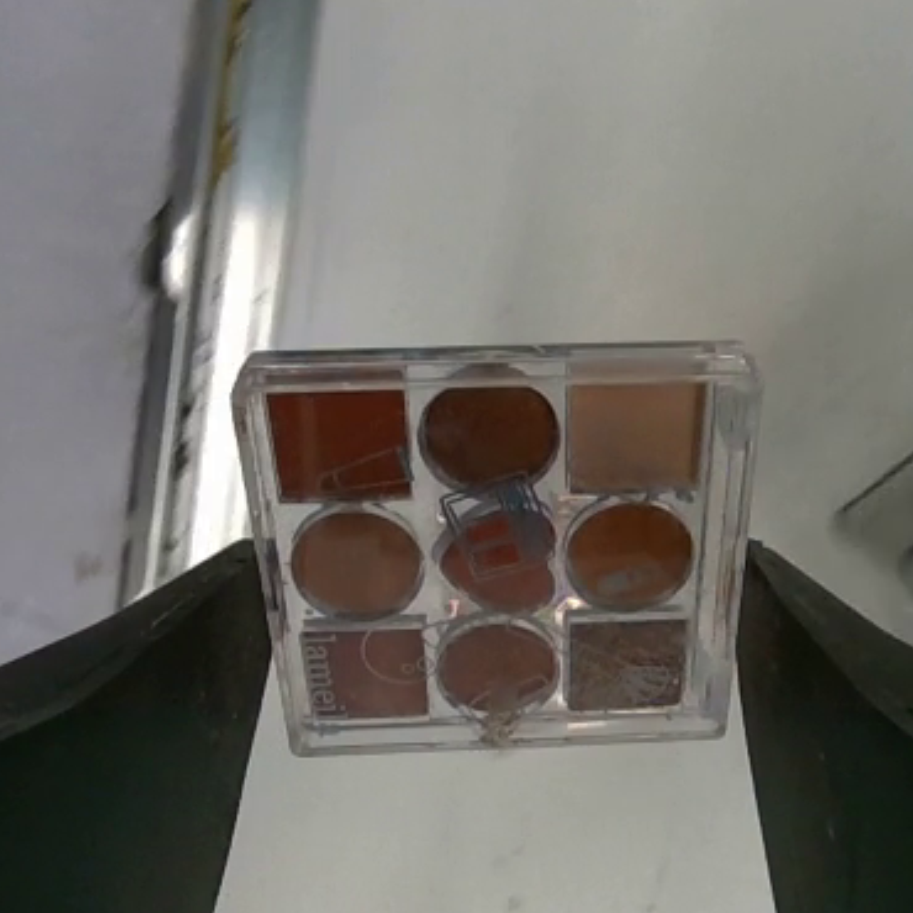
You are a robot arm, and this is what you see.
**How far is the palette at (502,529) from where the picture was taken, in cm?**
13.3 cm.

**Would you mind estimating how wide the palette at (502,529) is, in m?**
0.068 m.

